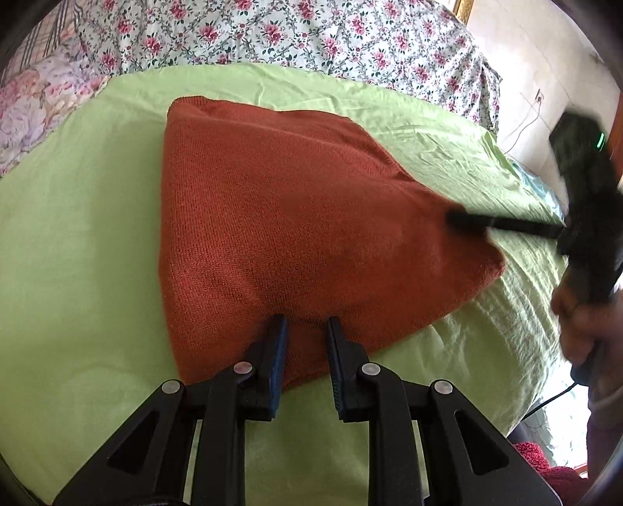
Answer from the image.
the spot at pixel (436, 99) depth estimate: 547 millimetres.
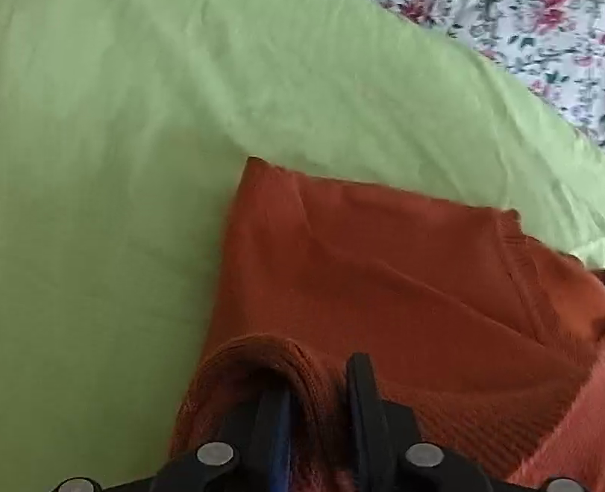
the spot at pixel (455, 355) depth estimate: 189 millimetres.
